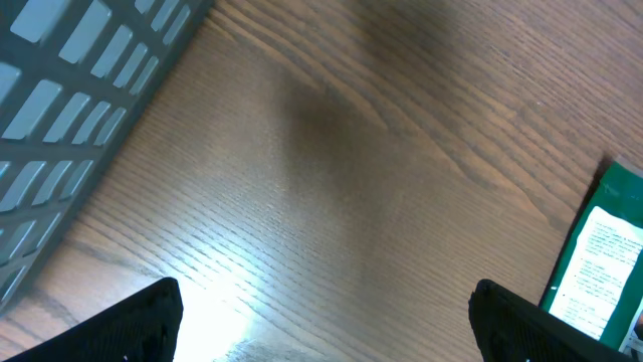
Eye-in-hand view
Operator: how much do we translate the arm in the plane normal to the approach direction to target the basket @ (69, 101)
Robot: Left: 11.0 centimeters, up: 4.2 centimeters
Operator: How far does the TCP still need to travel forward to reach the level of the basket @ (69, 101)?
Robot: 7.1 centimeters
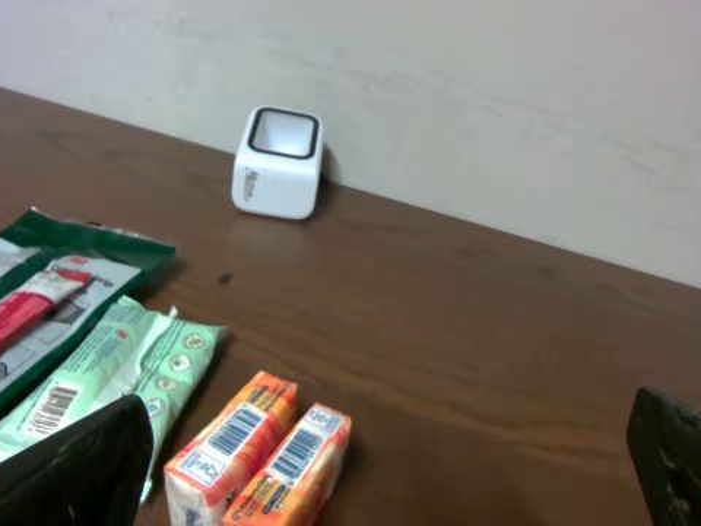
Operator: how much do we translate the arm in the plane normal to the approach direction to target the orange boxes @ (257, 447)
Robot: Left: 5.7 centimeters, down: 9.8 centimeters
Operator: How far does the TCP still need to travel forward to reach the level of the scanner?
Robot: 41.6 centimeters
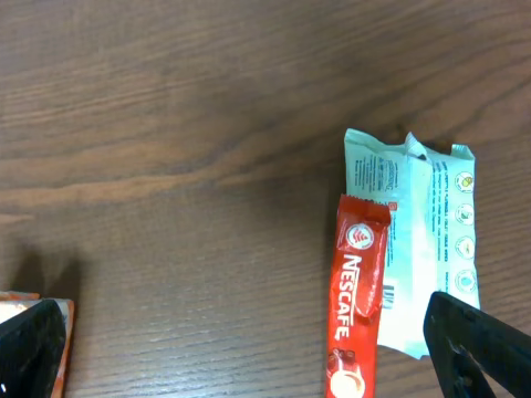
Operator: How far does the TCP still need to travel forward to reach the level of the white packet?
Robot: 10.6 centimeters
